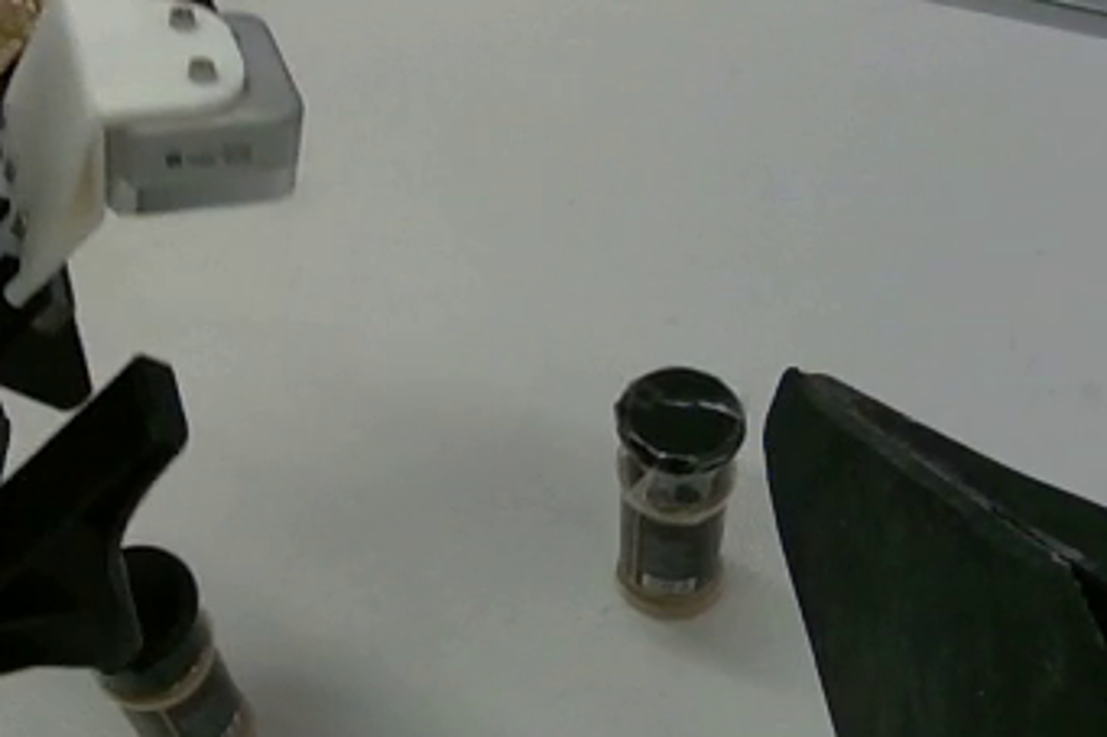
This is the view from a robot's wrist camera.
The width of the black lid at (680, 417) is 40mm.
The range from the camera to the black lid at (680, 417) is 408mm.
